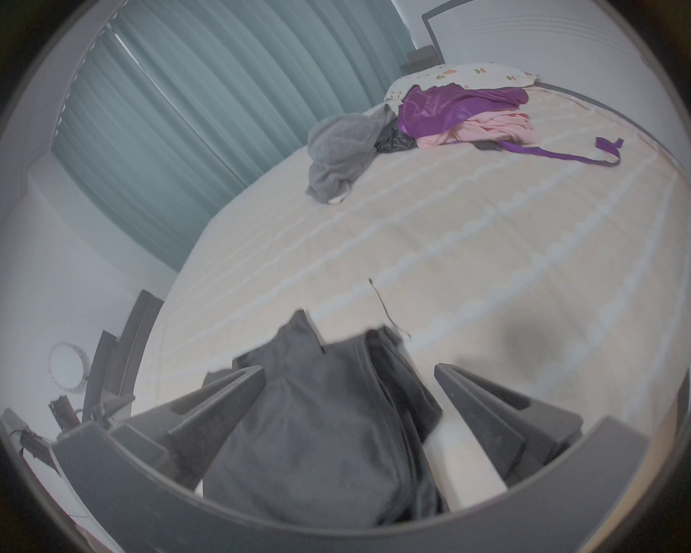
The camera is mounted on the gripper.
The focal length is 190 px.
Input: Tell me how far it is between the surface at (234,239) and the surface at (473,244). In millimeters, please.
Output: 632
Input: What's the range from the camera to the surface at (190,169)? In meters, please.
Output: 1.141
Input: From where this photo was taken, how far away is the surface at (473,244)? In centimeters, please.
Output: 16.6
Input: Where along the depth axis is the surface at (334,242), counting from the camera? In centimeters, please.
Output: 27.5
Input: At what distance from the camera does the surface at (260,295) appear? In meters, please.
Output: 0.298
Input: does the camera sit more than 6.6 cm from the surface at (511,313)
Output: Yep.
